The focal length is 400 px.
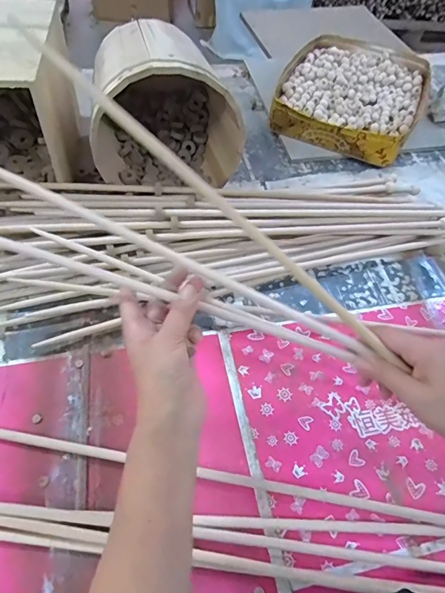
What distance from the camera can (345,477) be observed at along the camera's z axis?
1.500 ft

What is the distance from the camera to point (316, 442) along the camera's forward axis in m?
0.478

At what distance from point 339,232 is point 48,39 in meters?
0.521

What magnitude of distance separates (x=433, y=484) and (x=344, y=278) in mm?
300

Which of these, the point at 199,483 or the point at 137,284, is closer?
the point at 137,284

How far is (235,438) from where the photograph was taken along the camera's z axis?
47.5cm

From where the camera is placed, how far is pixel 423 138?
818mm

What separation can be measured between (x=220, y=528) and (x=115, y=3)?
2511 mm

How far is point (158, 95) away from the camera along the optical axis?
2.339 feet

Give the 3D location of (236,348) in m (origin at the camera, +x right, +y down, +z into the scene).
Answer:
(0.020, 0.071, 0.542)

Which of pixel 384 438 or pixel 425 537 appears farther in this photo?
pixel 384 438

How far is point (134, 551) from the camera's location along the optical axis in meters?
0.272

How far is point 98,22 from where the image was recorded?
223.1cm

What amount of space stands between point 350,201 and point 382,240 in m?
0.085

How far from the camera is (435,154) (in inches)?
31.93

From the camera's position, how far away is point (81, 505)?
0.418 meters

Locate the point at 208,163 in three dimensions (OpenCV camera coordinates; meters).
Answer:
(-0.025, -0.237, 0.706)

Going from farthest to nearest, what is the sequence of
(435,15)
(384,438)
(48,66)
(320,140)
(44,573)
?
(435,15)
(320,140)
(48,66)
(384,438)
(44,573)

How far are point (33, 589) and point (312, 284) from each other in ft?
1.285

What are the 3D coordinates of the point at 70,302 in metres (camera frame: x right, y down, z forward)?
(-0.215, 0.009, 0.560)

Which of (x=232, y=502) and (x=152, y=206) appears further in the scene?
(x=152, y=206)

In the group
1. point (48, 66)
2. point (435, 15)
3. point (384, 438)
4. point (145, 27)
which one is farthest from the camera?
point (435, 15)

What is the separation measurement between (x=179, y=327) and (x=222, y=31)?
224.5cm
